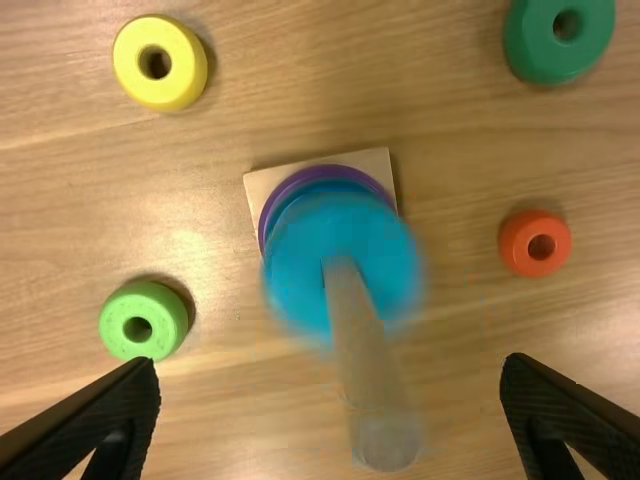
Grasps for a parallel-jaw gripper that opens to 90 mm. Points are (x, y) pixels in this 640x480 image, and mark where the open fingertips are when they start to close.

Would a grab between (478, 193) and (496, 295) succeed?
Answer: No

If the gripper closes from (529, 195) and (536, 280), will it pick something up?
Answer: Yes

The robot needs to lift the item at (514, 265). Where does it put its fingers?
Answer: [[501, 282], [551, 196]]

